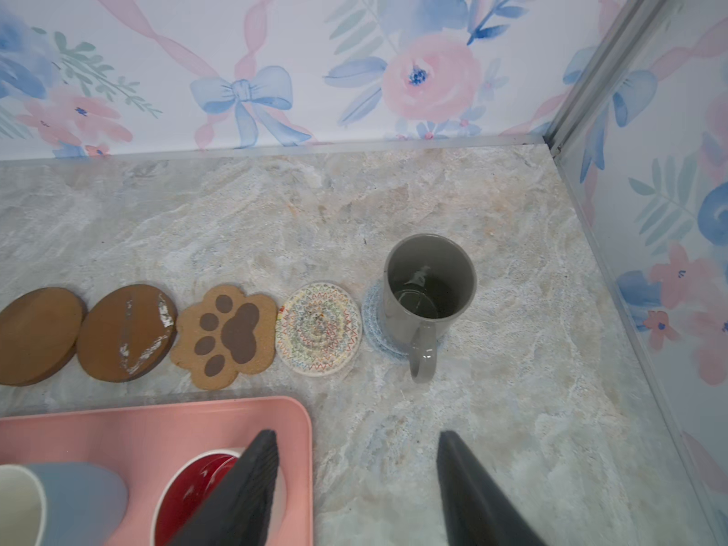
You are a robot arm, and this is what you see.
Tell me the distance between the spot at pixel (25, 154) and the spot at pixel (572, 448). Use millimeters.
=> approx. 858 mm
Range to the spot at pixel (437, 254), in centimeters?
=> approx. 30.9 cm
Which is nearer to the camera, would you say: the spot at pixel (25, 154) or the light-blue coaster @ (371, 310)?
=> the light-blue coaster @ (371, 310)
